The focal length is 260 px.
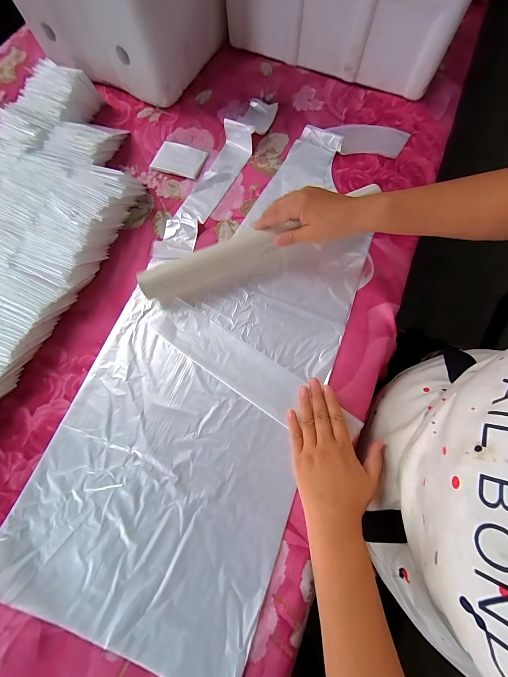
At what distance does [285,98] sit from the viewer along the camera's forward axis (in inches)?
19.16

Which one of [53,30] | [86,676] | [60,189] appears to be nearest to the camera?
[86,676]

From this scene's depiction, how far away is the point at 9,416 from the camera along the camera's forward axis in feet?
1.117

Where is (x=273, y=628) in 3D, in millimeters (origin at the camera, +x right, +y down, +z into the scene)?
(20, 302, 275)

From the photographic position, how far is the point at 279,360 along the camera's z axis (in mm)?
357

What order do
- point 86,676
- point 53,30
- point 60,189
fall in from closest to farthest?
point 86,676 < point 60,189 < point 53,30

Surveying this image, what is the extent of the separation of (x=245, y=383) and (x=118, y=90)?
23.48 inches

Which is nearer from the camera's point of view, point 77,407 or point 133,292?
point 77,407

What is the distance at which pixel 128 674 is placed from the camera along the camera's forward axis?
264 mm

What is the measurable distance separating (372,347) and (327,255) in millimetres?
153

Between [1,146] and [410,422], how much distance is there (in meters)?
0.718

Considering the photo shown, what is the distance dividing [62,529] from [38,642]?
0.100 metres

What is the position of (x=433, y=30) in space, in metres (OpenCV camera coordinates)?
(0.272, -0.467, 0.399)

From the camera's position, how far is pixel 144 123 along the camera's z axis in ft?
1.557

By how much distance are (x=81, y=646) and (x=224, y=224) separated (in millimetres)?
535

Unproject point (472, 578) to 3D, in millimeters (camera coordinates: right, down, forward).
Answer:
(136, 149, 164)

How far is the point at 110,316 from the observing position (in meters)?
0.379

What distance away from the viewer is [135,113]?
480 mm

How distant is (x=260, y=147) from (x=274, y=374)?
395 millimetres

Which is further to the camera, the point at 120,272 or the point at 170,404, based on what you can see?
the point at 120,272

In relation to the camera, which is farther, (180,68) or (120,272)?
(180,68)

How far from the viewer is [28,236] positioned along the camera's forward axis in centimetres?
36.7

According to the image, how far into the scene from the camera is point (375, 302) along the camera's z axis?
14.81 inches
